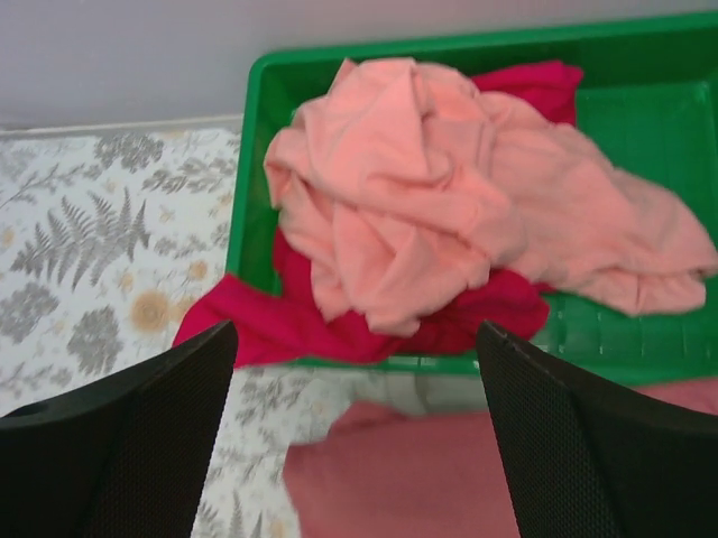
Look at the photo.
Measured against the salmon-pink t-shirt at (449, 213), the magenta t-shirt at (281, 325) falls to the left in the image.
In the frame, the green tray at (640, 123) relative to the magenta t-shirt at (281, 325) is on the right.
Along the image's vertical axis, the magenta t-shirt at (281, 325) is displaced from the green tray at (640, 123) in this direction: down.
